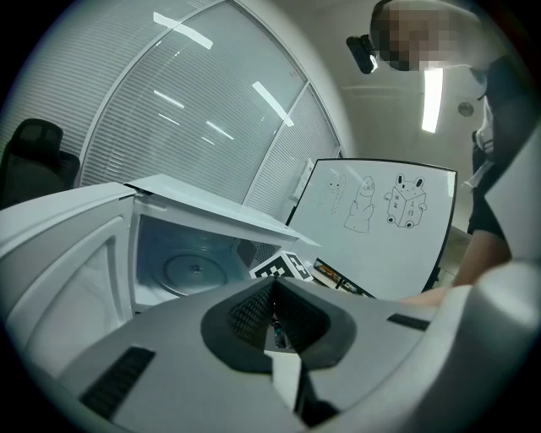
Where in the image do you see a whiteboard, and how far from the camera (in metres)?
(381,227), 0.651 metres

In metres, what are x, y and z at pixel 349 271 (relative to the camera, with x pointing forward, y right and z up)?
(0.723, 0.508, -0.367)

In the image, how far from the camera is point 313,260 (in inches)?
14.06

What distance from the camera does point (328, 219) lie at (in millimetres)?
982

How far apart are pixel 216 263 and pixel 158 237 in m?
0.215

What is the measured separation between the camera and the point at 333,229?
92.0cm

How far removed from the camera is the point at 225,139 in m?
0.747

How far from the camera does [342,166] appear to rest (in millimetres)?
1016

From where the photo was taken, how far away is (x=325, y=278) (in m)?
2.325

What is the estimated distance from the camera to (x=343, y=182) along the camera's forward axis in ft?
3.171

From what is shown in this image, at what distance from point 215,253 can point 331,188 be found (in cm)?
102.2

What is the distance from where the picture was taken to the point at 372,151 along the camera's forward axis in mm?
2198

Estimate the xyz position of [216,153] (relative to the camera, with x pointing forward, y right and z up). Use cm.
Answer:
(74.8, -36.0, 40.9)

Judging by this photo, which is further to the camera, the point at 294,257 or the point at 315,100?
the point at 315,100

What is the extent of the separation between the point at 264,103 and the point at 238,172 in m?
0.591

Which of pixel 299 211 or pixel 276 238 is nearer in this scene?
pixel 276 238

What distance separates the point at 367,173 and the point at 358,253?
0.595m

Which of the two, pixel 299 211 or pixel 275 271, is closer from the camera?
pixel 275 271
